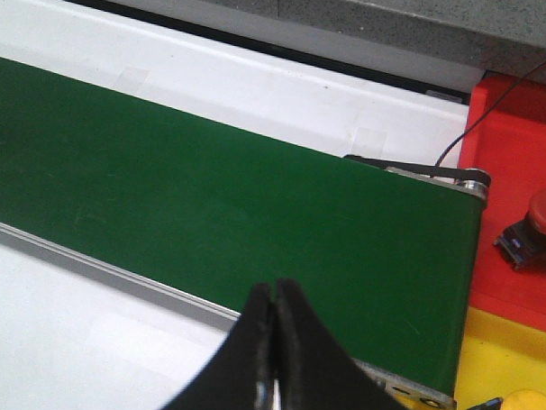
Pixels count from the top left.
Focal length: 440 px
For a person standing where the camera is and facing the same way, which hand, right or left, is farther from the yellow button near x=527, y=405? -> Left
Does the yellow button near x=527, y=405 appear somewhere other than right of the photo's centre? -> No
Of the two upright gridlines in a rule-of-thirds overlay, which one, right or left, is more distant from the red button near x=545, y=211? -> Left
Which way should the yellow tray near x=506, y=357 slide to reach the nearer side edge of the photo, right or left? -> Right
